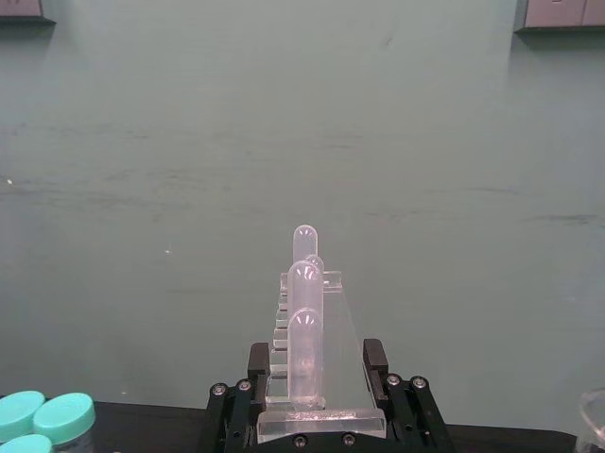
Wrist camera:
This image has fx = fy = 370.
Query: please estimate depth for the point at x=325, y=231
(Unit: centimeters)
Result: around 72.1 cm
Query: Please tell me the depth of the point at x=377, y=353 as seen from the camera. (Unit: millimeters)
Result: around 147 mm
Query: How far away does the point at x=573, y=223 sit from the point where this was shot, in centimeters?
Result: around 67.4 cm
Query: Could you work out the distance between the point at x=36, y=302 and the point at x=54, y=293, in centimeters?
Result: around 5.0 cm
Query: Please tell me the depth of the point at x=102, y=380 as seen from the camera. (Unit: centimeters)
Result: around 85.6 cm
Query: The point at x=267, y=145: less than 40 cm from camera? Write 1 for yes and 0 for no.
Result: 0
